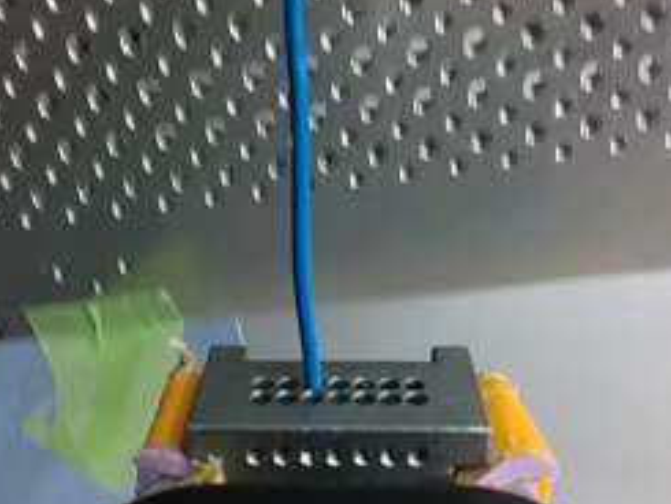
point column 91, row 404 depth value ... 394 millimeters
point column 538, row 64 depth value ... 298 millimeters
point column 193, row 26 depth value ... 295 millimeters
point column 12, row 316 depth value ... 383 millimeters
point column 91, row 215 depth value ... 346 millimeters
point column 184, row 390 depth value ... 123 millimeters
